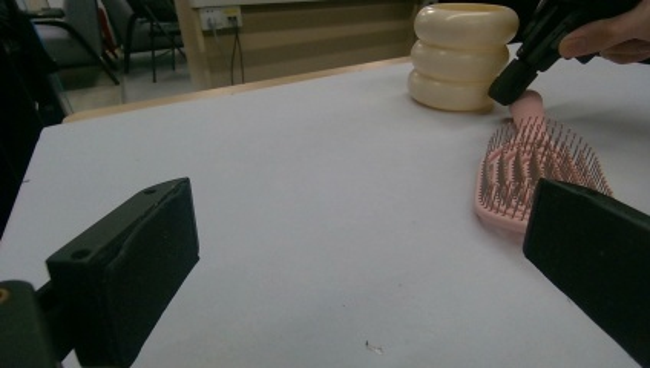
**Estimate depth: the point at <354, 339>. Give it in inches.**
About 5.7 in.

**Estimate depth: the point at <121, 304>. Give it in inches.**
About 2.4 in.

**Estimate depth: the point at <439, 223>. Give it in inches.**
About 8.2 in.

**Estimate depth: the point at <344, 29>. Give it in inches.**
About 67.0 in.

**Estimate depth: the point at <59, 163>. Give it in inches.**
About 11.2 in.

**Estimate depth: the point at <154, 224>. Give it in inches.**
About 2.9 in.

